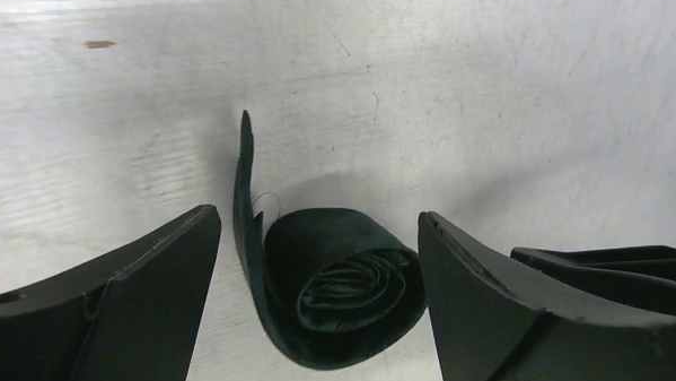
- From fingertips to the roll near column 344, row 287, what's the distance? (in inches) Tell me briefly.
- It measures 5.0 inches.
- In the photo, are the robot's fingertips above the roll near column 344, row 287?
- Yes.
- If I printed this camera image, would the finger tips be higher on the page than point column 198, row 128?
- No.
